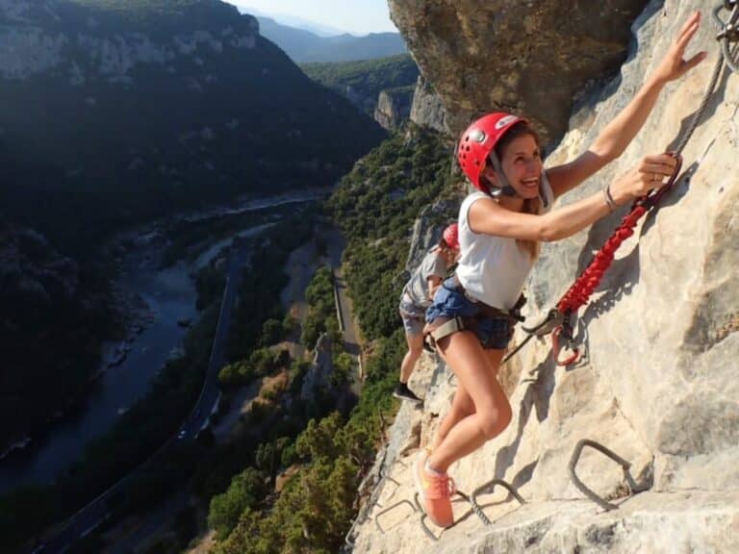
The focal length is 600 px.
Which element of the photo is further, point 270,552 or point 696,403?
point 270,552

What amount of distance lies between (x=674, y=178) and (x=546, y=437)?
1876 millimetres

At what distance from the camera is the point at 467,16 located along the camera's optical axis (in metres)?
7.34

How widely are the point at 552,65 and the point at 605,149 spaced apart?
406 centimetres

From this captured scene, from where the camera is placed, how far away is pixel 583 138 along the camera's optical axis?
6.52 m

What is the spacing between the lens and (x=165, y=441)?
36.2 meters

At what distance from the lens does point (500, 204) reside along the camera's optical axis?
3.46 metres

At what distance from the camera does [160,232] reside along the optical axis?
2753 inches

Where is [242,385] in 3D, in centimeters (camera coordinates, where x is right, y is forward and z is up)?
(-796, 3722, -675)

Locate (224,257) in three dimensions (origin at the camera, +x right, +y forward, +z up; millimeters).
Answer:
(-14491, 59688, 1974)

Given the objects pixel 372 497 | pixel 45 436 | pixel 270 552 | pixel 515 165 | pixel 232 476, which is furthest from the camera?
pixel 45 436

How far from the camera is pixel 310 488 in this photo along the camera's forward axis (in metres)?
14.1

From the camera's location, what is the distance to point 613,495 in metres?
3.04

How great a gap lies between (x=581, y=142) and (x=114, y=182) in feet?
245

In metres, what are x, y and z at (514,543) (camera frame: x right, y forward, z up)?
(0.78, 3.20, -1.43)

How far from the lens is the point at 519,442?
441cm

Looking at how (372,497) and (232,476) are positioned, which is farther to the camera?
(232,476)

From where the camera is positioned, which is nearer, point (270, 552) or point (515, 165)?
point (515, 165)

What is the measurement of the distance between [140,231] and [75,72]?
26840 mm

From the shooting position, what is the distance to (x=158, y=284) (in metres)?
60.4

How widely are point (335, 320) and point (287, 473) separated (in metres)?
14.1

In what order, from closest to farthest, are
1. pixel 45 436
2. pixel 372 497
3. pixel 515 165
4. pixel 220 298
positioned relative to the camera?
pixel 515 165 < pixel 372 497 < pixel 45 436 < pixel 220 298

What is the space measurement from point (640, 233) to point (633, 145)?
1021mm
